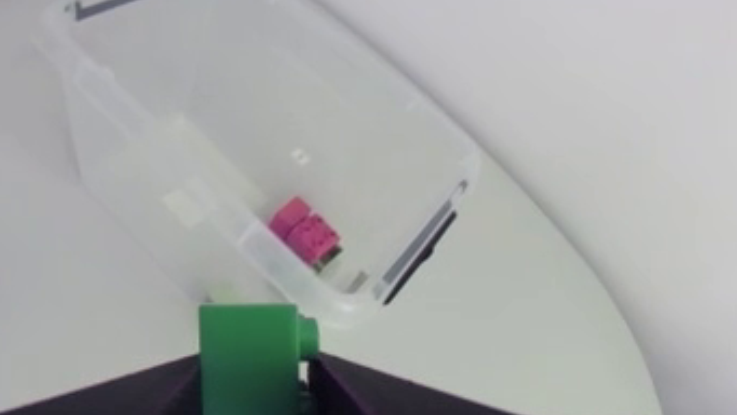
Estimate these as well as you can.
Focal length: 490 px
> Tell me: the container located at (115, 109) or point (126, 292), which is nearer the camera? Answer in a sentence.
I'd say the container located at (115, 109).
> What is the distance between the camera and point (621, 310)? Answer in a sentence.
It's roughly 68.1 cm from the lens.
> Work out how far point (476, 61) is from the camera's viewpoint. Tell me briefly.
64.9 cm from the camera.
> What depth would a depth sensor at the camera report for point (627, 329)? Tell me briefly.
Maybe 63.3 cm.
